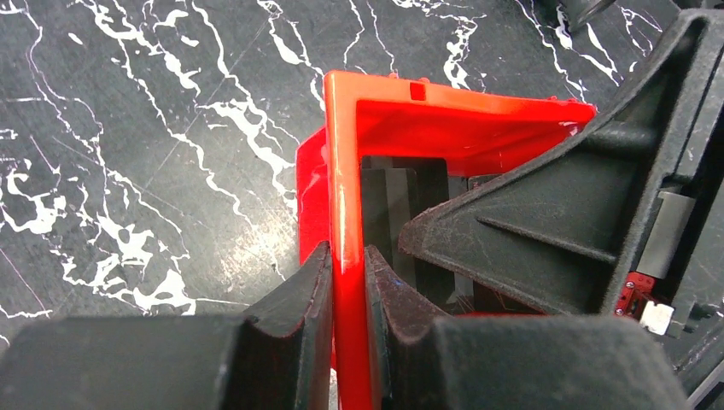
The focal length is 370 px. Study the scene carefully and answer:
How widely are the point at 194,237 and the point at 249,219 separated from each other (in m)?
0.03

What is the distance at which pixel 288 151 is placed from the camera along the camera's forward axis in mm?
243

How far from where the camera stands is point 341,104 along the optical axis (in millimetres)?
121

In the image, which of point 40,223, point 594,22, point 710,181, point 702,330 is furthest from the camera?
point 594,22

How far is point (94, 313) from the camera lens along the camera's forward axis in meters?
0.21

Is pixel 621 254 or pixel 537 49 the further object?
pixel 537 49

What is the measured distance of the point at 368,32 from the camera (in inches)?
10.66

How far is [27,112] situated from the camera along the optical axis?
0.22 metres

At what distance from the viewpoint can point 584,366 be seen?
3.1 centimetres

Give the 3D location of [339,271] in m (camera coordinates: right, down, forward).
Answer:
(-0.005, 0.020, 0.118)

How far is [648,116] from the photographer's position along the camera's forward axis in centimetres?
12.1

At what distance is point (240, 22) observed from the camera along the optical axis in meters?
0.26

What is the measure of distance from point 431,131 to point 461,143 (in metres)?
0.02

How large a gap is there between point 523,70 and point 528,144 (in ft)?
0.46

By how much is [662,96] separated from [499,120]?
0.05 metres

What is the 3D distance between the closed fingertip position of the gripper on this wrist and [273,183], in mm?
107

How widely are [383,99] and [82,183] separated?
19.7 centimetres

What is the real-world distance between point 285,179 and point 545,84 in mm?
216

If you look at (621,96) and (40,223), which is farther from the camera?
(40,223)

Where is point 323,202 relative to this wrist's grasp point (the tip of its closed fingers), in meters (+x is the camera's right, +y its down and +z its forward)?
(-0.012, -0.020, 0.017)

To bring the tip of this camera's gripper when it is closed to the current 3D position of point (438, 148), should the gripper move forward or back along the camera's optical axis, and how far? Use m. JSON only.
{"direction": "forward", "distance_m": 0.031}

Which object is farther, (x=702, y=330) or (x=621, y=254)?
(x=702, y=330)

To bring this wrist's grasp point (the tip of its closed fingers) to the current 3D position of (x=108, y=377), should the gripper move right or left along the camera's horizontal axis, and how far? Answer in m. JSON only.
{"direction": "left", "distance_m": 0.018}

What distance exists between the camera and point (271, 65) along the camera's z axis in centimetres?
25.3

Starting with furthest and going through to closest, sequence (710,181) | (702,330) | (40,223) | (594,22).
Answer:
(594,22)
(702,330)
(40,223)
(710,181)

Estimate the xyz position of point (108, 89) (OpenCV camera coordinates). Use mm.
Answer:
(-157, -76, 232)

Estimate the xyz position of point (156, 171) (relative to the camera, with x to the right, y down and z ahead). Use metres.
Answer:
(-0.123, -0.023, 0.227)
